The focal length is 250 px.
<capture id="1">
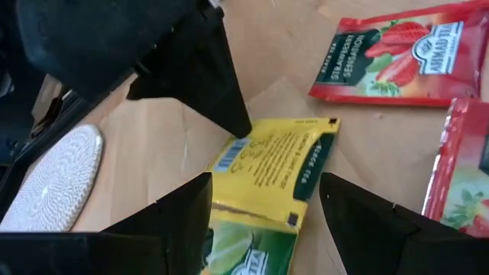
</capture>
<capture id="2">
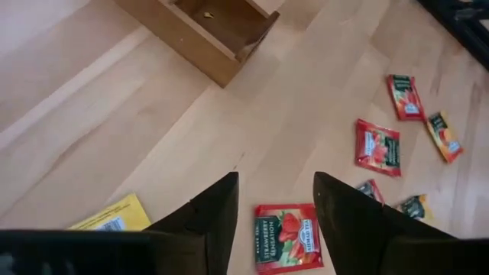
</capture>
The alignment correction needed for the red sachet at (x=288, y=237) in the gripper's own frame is 31 millimetres to the right and 121 millimetres down.
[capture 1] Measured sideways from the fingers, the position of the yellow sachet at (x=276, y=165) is 6 millimetres to the right.
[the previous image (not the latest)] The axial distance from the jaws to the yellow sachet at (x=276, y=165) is 27 millimetres.
